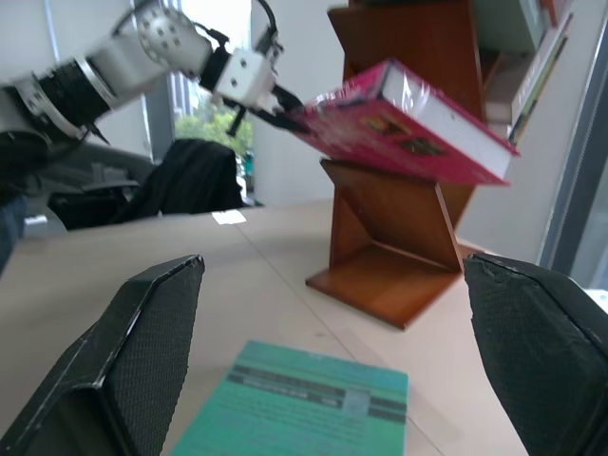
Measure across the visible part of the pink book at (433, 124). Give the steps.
Actual span: about 16.0 cm
Opposite edges: (315, 99), (503, 140)
Span in pixels = sqrt((503 - 315)^2 + (140 - 99)^2) = 192 px
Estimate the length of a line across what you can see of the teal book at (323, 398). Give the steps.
Actual span: about 16.1 cm
Opposite edges: (209, 398), (407, 398)
Span in pixels = 407 - 209 = 198 px
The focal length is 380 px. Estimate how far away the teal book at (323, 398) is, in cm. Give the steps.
Distance from the camera = focal length * actual span / span in pixels = 380 * 16.1 / 198 = 30.9 cm
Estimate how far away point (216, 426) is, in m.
0.28
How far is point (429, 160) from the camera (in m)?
0.33
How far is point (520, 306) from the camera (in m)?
0.07
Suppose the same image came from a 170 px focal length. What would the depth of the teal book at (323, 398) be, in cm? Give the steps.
Distance from the camera = focal length * actual span / span in pixels = 170 * 16.1 / 198 = 13.8 cm
